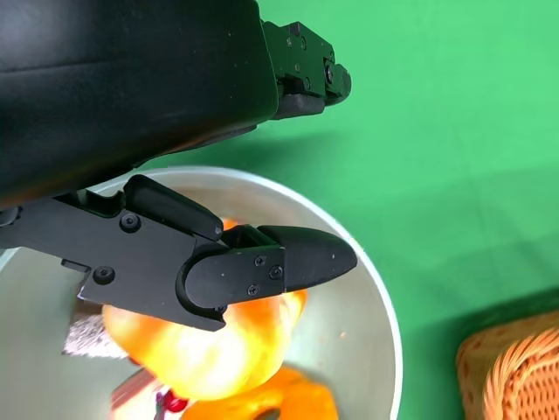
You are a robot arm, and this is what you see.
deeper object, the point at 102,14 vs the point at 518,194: The point at 518,194
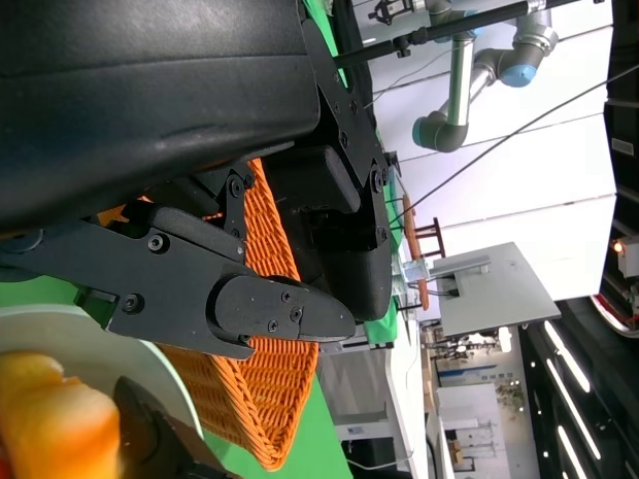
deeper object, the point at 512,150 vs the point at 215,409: The point at 512,150
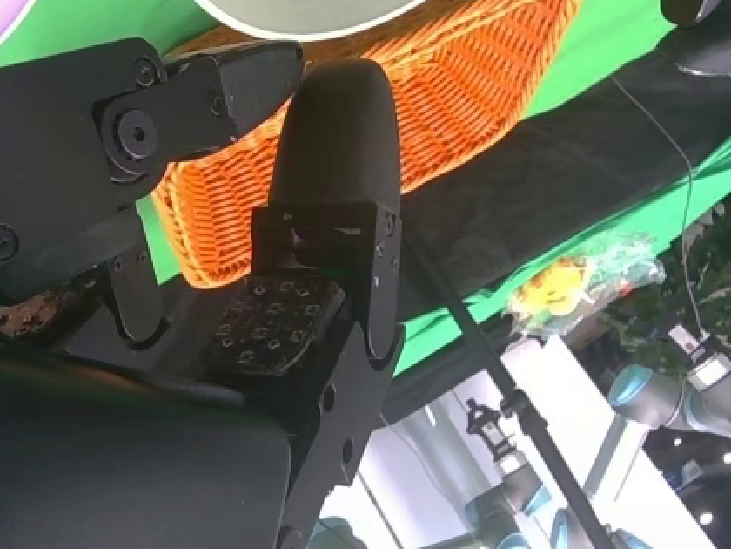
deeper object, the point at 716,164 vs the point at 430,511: The point at 430,511
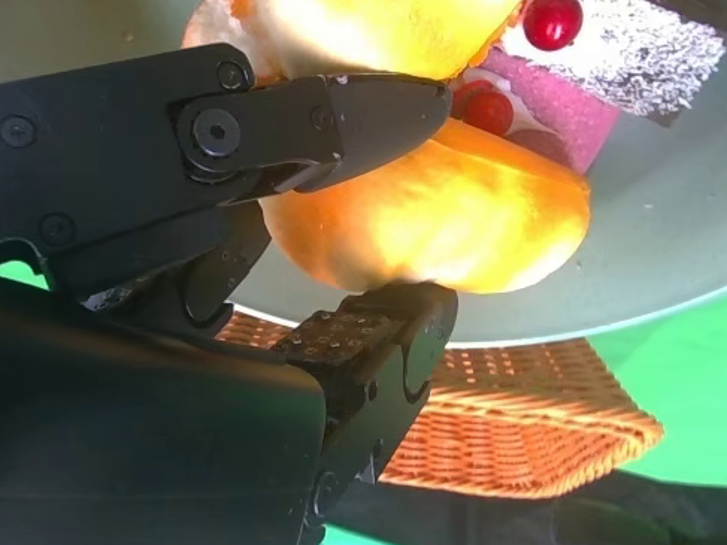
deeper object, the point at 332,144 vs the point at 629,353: The point at 629,353
